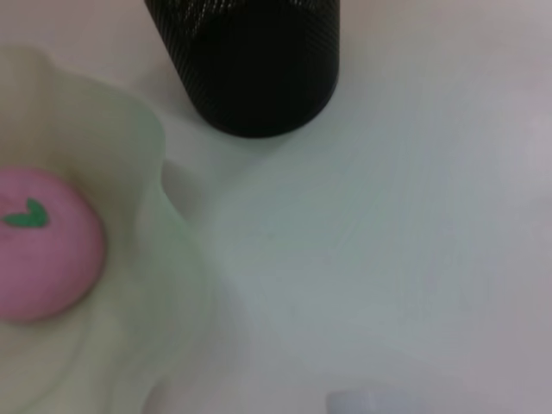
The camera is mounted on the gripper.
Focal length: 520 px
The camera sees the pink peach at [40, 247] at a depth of two hundred five millimetres.
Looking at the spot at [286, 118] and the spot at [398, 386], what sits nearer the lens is the spot at [398, 386].
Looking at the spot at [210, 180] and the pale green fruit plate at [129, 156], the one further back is the spot at [210, 180].
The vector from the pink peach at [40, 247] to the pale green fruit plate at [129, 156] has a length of forty-nine millimetres.
